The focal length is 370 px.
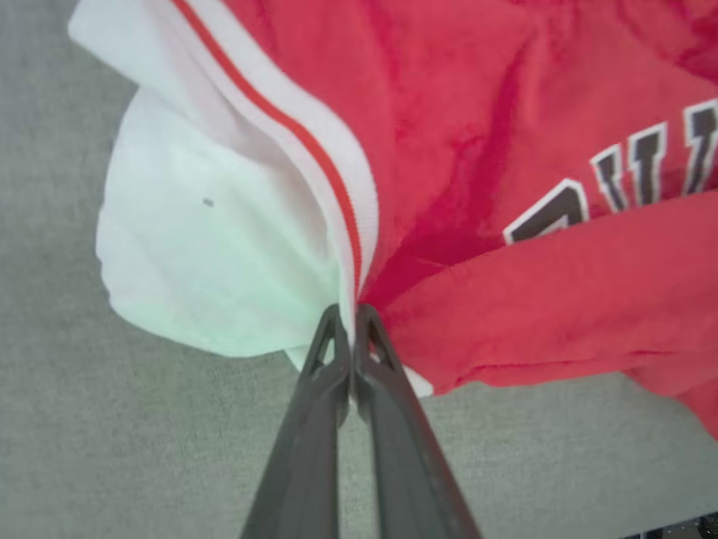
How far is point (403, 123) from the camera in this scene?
0.125 metres

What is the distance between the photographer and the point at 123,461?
14.3 cm

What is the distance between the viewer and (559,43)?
126mm

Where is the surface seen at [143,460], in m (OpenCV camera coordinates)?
(-0.086, 0.076, 0.143)

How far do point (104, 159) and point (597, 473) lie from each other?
0.229 meters

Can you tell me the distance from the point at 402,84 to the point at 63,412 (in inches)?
6.89

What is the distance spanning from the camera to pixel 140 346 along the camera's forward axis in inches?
5.20

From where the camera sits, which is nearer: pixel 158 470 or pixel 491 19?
pixel 491 19

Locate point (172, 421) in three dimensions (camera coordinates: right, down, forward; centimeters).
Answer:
(-7.2, 5.8, 14.0)

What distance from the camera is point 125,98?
11.7 centimetres

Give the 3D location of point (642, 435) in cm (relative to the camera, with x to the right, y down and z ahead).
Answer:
(12.1, 7.1, 15.6)

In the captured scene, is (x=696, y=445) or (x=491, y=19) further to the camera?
(x=696, y=445)

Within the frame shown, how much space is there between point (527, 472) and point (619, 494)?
0.155 feet

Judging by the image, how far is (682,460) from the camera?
0.523 ft

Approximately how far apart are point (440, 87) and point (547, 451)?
5.86 inches

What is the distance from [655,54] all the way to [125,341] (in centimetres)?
22.0

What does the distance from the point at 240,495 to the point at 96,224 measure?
12.0cm

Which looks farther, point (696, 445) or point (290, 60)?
point (696, 445)

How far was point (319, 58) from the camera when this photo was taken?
11.7cm

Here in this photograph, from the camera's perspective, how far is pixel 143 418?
0.455 ft

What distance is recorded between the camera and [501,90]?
12.9 centimetres
